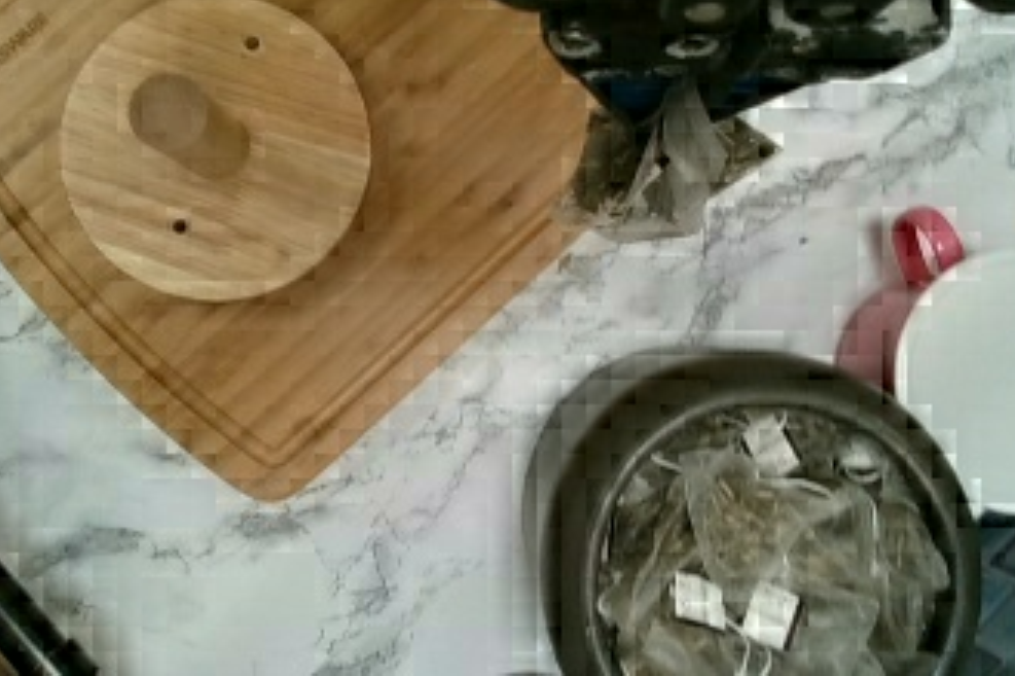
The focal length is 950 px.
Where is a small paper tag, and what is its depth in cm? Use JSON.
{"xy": [772, 606], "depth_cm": 32.6}
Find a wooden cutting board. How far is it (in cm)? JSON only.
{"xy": [263, 375], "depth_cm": 46.1}
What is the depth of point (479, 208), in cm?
47.1
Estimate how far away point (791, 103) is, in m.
0.490
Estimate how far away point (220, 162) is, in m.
0.418
